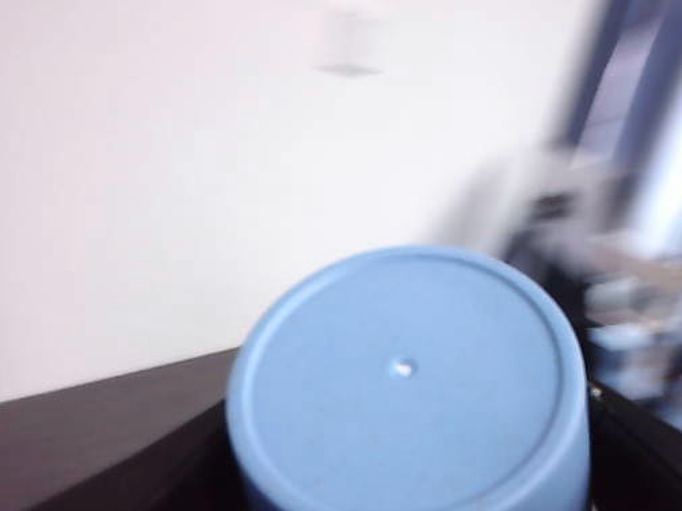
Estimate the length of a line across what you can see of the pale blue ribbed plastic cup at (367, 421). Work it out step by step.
True size ≈ 5.3 cm
Endpoints: (228, 421), (586, 421)
Size in pixels = 586 − 228 = 358 px
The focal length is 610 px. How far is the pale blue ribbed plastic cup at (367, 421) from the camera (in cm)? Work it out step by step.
Depth = focal length × true size ÷ size in pixels = 610 × 5.3 ÷ 358 = 9.0 cm
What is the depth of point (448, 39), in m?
1.064
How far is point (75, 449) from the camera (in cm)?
71.4
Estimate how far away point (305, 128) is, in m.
0.913
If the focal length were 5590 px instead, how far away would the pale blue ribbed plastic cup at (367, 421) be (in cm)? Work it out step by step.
Depth = focal length × true size ÷ size in pixels = 5590 × 5.3 ÷ 358 = 82.8 cm
